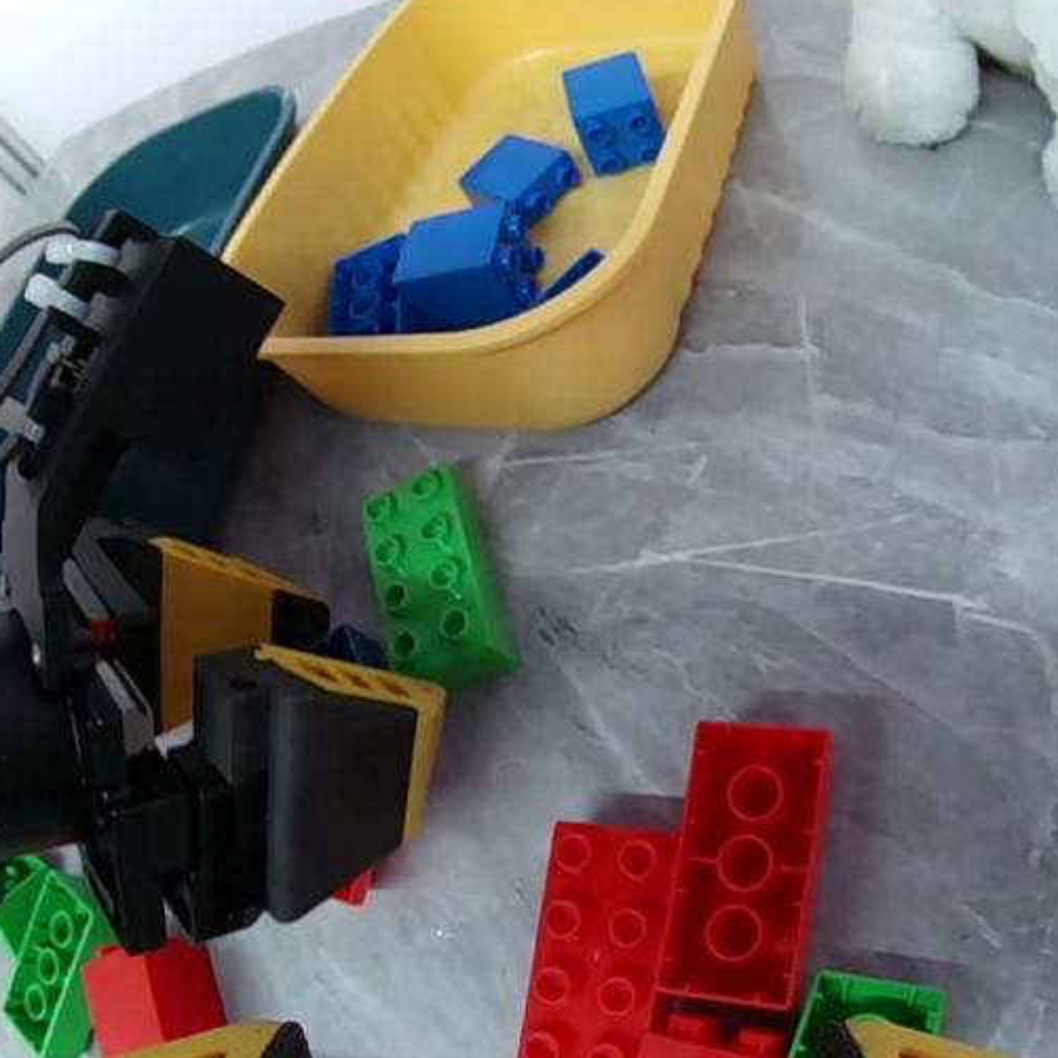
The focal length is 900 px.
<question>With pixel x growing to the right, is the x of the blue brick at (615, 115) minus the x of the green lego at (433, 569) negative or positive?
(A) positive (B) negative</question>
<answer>A</answer>
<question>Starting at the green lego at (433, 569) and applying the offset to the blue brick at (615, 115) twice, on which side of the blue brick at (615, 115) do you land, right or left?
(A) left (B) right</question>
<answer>B</answer>
